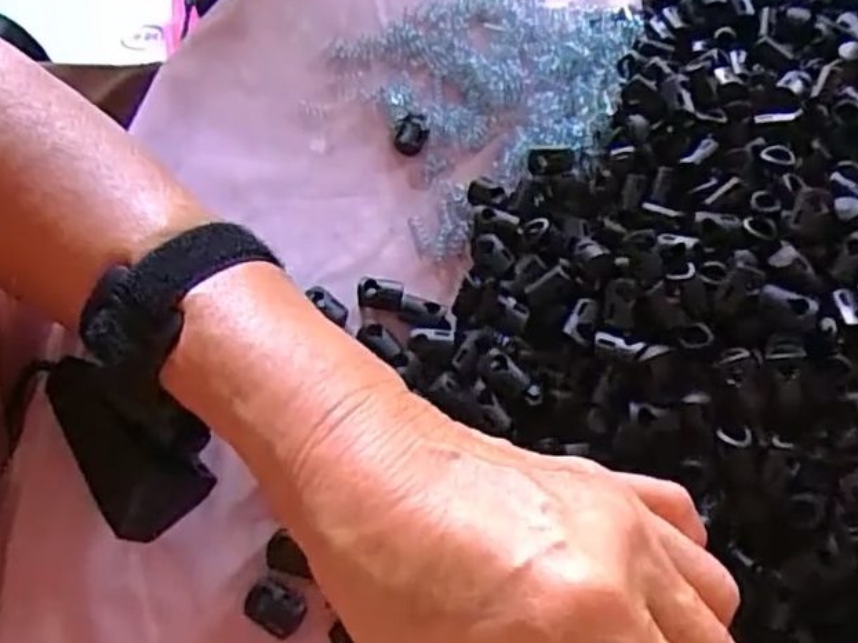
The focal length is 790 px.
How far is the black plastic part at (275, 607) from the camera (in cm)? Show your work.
Edges: (249, 589), (302, 624)
True span ≈ 2.2 cm
Span in pixels = √((302 − 249)² + (624 − 589)²) = 64 px
Depth = focal length × true span / span in pixels = 790 × 2.2 / 64 = 27.2 cm
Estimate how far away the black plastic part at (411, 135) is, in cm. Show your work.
Edges: (411, 113), (411, 157)
True span ≈ 2.2 cm
Span in pixels = 157 − 113 = 44 px
Depth = focal length × true span / span in pixels = 790 × 2.2 / 44 = 39.5 cm
